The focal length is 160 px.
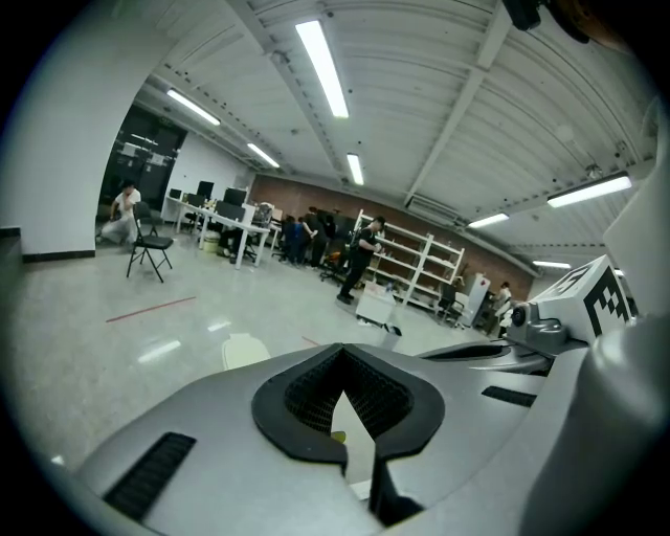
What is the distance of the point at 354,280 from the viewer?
267.3 centimetres

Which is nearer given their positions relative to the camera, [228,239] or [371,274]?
[228,239]

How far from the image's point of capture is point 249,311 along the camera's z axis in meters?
1.49

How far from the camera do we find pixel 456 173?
7.039ft

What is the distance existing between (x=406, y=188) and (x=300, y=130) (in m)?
2.79

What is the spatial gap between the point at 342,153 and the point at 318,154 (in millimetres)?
705

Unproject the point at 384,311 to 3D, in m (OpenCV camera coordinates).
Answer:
(0.663, 0.629, 2.164)

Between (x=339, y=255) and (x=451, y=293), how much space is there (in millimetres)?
2912

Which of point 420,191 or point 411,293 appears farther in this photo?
point 411,293

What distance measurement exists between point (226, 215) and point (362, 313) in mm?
2728

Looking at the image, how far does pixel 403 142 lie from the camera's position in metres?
2.03

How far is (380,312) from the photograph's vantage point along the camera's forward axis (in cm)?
217.5

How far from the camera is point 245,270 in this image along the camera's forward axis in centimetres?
245.1

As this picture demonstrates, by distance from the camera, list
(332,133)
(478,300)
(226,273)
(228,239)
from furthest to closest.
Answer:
1. (478,300)
2. (228,239)
3. (332,133)
4. (226,273)

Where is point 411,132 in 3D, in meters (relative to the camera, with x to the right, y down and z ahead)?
(1.050, -1.928, 1.731)

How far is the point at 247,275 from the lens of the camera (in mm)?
2301

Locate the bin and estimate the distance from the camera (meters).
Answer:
(243,351), 0.589 meters

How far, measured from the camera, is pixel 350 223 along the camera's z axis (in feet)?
13.85
